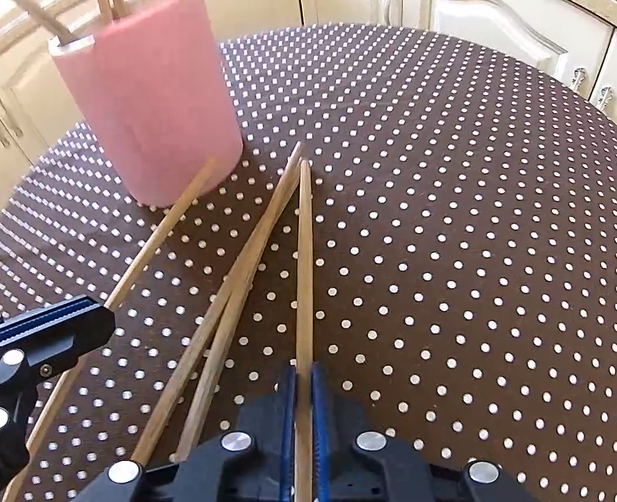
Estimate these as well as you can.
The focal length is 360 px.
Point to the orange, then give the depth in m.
orange not visible
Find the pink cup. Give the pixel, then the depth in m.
(151, 100), 0.13 m
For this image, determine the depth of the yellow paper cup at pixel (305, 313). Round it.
no yellow paper cup in view
